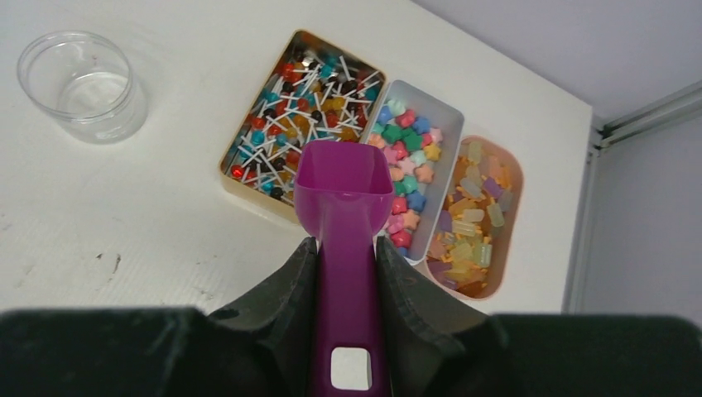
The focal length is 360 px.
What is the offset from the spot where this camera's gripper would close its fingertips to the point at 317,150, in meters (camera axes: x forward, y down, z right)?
(0.036, -0.044, -0.016)

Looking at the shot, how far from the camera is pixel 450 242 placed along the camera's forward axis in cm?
40.2

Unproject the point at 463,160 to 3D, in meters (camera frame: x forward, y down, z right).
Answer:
(0.424, -0.050, 0.132)

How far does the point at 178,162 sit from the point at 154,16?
17.5cm

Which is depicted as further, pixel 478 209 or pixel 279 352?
pixel 478 209

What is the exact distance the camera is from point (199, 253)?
351 mm

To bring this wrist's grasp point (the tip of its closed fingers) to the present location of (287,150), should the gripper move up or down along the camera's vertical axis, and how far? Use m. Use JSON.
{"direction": "up", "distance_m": 0.073}

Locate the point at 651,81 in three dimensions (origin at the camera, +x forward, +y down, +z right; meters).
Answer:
(0.490, -0.167, 0.415)

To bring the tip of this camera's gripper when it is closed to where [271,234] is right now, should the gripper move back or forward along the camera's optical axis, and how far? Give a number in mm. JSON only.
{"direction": "forward", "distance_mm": 226}

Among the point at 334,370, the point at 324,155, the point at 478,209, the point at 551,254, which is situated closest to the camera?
the point at 334,370

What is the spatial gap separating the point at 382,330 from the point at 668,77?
59.4 centimetres

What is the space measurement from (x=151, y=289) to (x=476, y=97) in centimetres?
45.9

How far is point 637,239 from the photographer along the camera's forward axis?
0.476 meters

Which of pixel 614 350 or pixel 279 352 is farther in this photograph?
pixel 279 352

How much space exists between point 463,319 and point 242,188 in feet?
0.993

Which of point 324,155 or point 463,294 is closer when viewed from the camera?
point 324,155

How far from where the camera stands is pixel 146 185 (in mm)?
352

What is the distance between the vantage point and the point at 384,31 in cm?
48.2

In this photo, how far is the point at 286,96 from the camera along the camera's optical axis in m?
0.391

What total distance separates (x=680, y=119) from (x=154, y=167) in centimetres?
67.3

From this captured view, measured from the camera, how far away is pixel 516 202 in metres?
0.422

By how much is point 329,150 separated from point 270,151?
8.11 inches

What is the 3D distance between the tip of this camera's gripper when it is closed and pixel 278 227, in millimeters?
242

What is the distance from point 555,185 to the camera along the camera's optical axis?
19.59 inches

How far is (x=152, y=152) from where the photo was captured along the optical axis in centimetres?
36.2

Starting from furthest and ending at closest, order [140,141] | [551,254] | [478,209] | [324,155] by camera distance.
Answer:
1. [551,254]
2. [478,209]
3. [140,141]
4. [324,155]

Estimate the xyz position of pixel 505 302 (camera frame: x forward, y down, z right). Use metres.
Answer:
(0.432, 0.122, 0.186)
